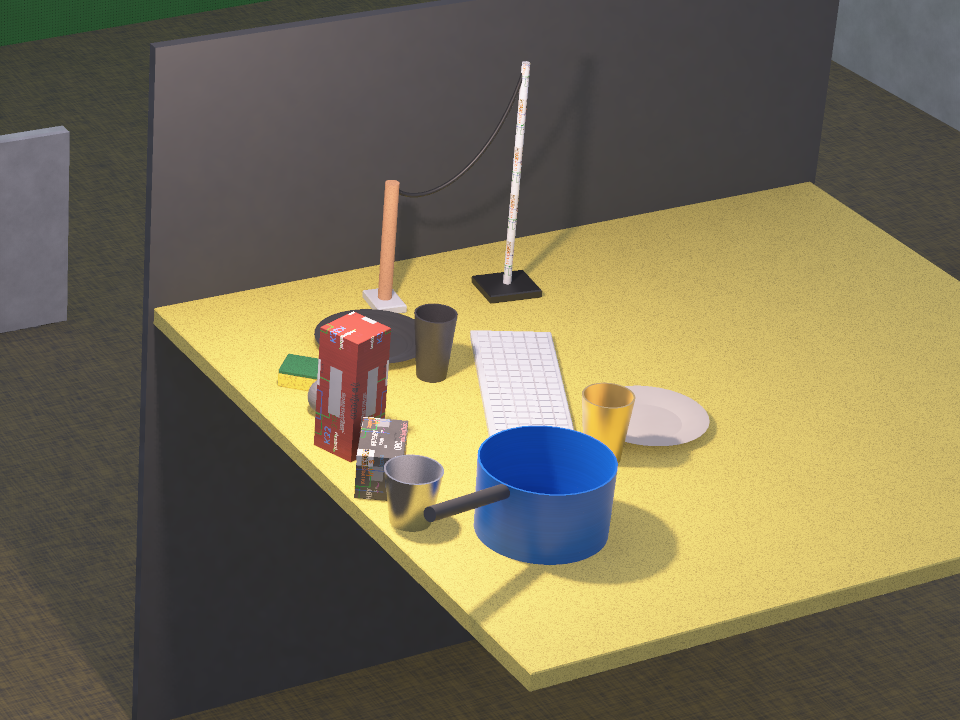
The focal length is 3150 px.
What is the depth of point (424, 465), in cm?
451.3
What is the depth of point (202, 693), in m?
5.458
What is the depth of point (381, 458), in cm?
452.8
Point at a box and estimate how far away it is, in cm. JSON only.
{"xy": [376, 453], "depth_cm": 453.5}
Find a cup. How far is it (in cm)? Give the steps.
Pixel: (433, 340)
Edge pixels: (436, 304), (436, 382)
Apparent size = 382 - 304 = 78 px
True size ≈ 12.1 cm
Distance = focal length * true size / apparent size = 3150 * 12.1 / 78 = 488.7 cm
